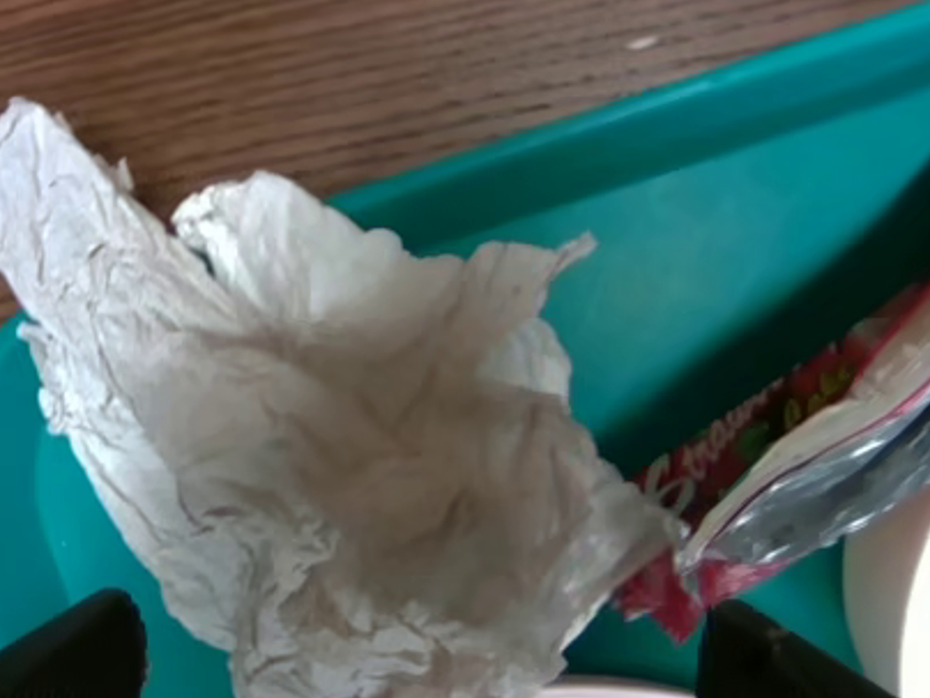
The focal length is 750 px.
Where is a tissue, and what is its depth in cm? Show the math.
Pixel: (378, 517)
Edge pixels: (236, 695), (351, 223)
Span in pixels = sqrt((351 - 236)**2 + (695 - 223)**2) = 486 px
True span ~ 9.4 cm
Depth = focal length * true span / span in pixels = 750 * 9.4 / 486 = 14.5 cm
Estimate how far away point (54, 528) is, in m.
0.18
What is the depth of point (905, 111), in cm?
15.0
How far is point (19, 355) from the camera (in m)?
0.16
